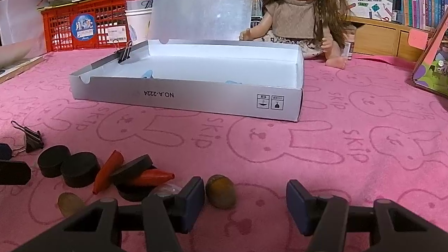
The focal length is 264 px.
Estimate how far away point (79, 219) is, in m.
0.07
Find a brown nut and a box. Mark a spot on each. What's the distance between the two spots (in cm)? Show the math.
Brown nut: at (220, 191), depth ≈ 16.2 cm
Box: at (192, 93), depth ≈ 27.4 cm
Offset across the image ≈ 8.4 cm
Depth offset = 27.4 - 16.2 = 11.2 cm
Distance = sqrt(offset across the image^2 + depth offset^2) = sqrt(8.4^2 + 11.2^2) = 14.0 cm
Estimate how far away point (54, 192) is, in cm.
16.2
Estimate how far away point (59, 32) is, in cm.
64.4
